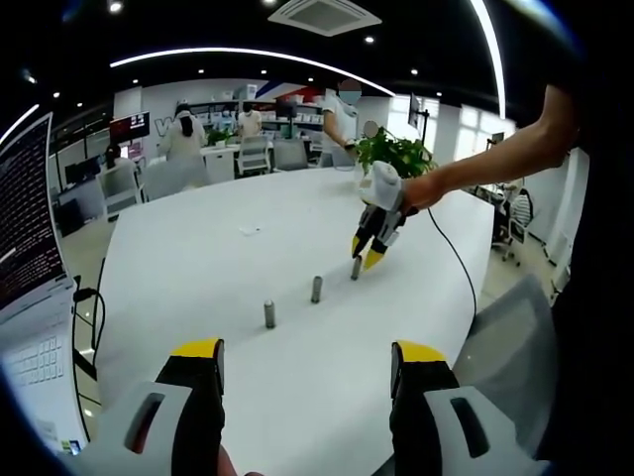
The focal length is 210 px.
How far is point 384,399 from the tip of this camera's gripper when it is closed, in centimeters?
20.6

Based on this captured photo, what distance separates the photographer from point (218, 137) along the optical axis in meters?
2.94

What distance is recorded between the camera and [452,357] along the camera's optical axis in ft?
0.87

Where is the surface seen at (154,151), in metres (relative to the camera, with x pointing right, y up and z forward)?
(-4.029, 2.451, 3.781)

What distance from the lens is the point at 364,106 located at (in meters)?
5.39

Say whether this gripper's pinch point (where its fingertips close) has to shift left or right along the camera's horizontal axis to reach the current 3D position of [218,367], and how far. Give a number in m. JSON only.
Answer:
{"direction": "left", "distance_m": 0.050}

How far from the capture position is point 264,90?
4.64 meters

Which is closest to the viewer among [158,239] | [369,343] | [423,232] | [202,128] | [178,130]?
[369,343]

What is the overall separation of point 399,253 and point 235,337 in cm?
45.6

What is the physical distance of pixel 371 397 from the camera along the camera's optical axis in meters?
0.23

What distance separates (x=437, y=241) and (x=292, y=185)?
0.70 metres

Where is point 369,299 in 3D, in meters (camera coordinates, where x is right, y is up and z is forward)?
(0.112, -0.102, 0.389)

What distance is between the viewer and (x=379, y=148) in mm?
791

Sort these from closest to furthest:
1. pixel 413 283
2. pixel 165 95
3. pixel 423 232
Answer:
pixel 413 283 → pixel 423 232 → pixel 165 95

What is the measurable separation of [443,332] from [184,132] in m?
2.63

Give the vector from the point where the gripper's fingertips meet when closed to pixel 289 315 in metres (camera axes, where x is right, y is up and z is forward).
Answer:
(-0.042, -0.059, 0.231)

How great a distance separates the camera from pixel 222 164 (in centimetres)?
257.2

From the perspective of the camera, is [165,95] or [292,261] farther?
[165,95]

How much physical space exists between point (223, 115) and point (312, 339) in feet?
19.19

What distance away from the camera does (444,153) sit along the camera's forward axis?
14.201 feet

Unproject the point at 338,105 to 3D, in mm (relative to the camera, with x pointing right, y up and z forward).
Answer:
(215, 1172, 1436)

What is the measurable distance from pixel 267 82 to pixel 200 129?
13.853 ft

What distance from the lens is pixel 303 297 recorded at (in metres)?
0.39

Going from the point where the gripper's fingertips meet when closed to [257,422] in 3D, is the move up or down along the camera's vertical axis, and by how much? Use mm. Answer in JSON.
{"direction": "down", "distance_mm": 159}

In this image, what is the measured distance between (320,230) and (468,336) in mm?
487

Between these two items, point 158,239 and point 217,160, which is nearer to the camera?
point 158,239

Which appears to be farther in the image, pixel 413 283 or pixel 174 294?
pixel 413 283
